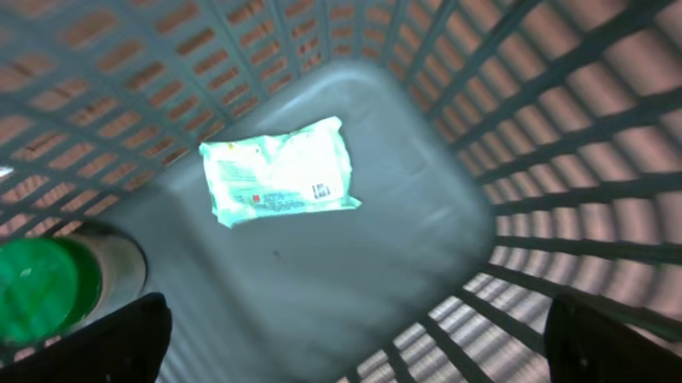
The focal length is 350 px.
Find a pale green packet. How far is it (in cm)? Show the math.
Pixel: (275, 175)
Endpoints: (209, 190), (349, 161)
Size in the image = sqrt((349 - 209)^2 + (190 - 161)^2) = 143 px
Actual size ≈ 12.1 cm
Depth = focal length * actual size / size in the image = 350 * 12.1 / 143 = 29.6 cm
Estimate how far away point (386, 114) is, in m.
0.320
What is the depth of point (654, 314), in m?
0.148
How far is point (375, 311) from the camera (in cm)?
29.9
